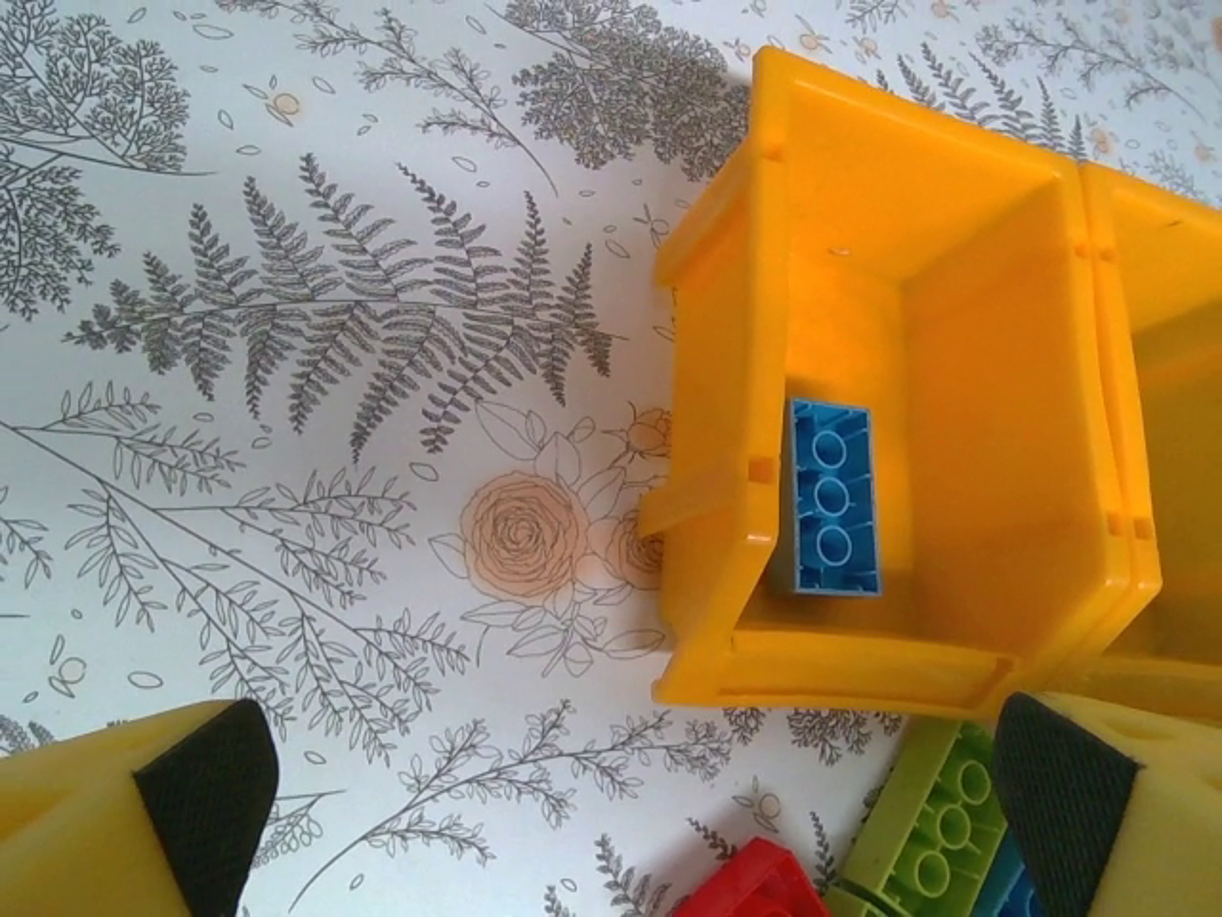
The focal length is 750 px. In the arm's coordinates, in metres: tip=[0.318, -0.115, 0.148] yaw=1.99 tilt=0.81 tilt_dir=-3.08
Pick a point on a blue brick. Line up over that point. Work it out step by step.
Blue brick: at (835, 501)
Where the gripper would land: (469, 706)
Gap right in the image ≈ 0.115 m
Gap up in the image ≈ 0.064 m
Image right, in the arm's axes = (cos(yaw), sin(yaw)) = (cos(1.99), sin(1.99)) = (-0.407, 0.913)
Image up, in the arm's axes = (-sin(yaw), cos(yaw)) = (-0.913, -0.407)
Move = gap right * image right + gap up * image up = 0.115 * (-0.407, 0.913) + 0.064 * (-0.913, -0.407) = (-0.105, 0.079) m
Target = tip + move = (0.318, -0.115) + (-0.105, 0.079) = (0.213, -0.036) m
Length of the move = sqrt((-0.105)^2 + 0.079^2) = 0.131 m
Lined up already (within 0.02 m)? 0.131 >= 0.02, so no
